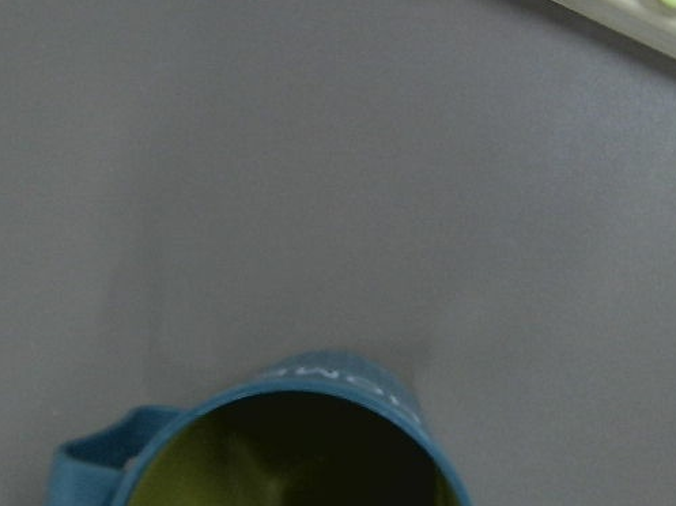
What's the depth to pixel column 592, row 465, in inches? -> 9.1 in
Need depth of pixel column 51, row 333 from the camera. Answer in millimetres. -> 242 mm
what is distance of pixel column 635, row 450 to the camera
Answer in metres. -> 0.230 m
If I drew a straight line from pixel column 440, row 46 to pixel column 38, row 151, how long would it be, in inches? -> 6.3 in
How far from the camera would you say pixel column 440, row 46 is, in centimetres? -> 24.0 cm
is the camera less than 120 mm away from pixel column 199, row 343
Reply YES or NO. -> NO
